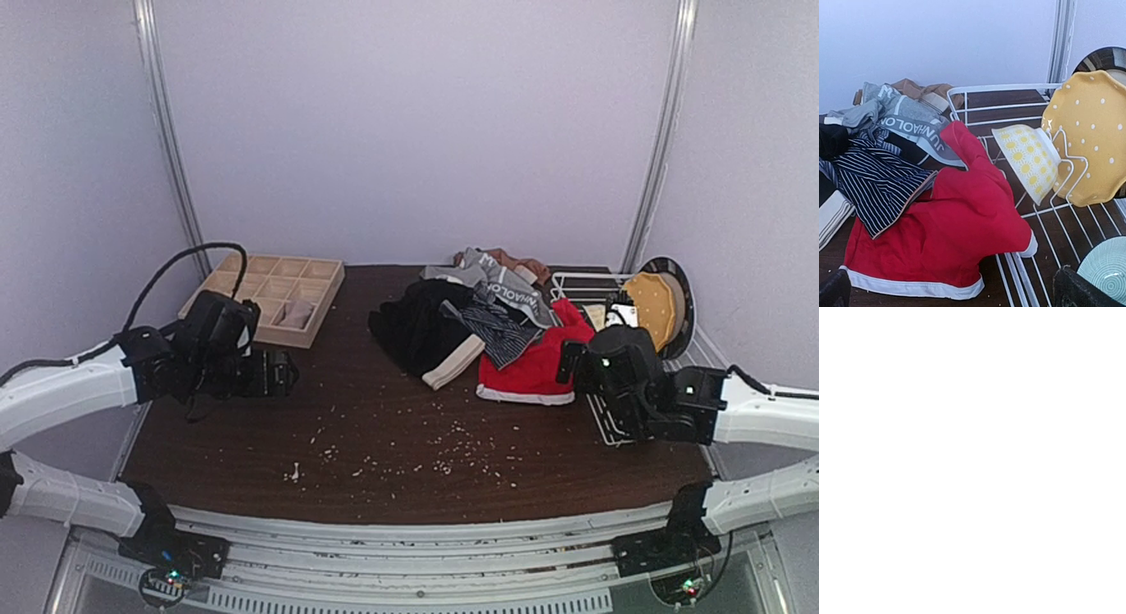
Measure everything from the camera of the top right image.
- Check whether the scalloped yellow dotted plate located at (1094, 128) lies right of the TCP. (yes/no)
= Yes
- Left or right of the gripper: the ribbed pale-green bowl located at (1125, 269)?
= right
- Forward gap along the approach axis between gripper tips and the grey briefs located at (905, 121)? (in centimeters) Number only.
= 36.3
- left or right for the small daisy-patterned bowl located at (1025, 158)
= right
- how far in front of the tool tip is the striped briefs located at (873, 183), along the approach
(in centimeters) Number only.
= 22.9
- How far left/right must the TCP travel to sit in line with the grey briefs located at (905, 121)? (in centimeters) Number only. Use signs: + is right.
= -8.4
